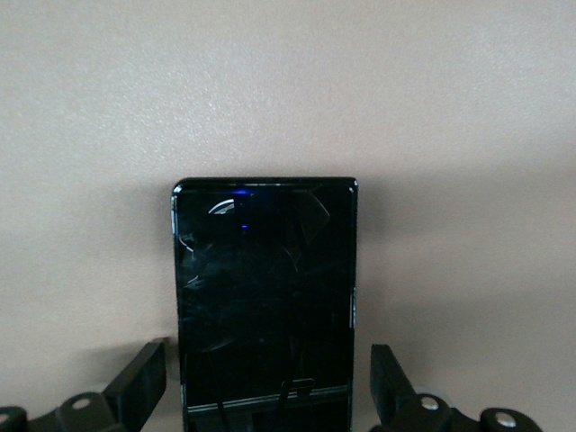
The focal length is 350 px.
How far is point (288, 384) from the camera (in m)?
0.14
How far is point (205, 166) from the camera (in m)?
0.14
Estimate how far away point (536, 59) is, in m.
0.14
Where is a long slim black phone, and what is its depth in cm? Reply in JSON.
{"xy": [264, 289], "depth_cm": 13.1}
